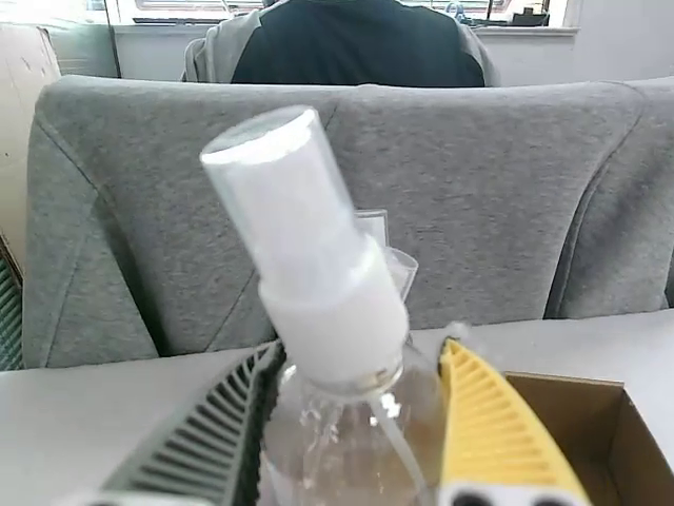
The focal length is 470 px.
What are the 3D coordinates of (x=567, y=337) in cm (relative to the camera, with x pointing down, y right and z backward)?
(6.1, 16.6, -34.9)

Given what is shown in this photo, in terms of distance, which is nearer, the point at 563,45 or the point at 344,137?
the point at 344,137

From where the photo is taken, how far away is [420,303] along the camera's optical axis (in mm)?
361

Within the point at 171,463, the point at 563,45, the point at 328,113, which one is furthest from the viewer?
the point at 563,45

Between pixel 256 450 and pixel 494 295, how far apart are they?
1.000 ft

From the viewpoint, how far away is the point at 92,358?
35.2 centimetres

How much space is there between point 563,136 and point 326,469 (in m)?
0.28

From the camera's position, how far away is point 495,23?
7.250 feet

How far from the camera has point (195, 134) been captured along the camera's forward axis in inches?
11.54

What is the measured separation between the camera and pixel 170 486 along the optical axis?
79 millimetres

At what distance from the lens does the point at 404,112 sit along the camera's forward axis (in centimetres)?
29.2

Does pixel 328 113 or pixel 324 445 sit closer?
pixel 324 445

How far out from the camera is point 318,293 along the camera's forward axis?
9.0 centimetres

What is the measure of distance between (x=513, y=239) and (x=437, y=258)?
56mm

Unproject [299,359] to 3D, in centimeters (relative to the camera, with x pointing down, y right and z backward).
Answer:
(2.2, -0.8, -10.0)

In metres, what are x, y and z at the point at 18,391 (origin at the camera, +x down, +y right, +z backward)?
(0.094, -0.220, -0.327)

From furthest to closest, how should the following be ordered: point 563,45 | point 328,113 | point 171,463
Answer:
point 563,45, point 328,113, point 171,463

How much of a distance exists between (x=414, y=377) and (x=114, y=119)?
25.7 cm

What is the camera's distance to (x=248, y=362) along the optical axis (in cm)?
11.2

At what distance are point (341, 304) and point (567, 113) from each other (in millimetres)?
273

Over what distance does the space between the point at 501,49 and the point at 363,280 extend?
2486 mm

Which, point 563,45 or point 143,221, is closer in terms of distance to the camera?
point 143,221

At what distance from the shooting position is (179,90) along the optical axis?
0.29 metres
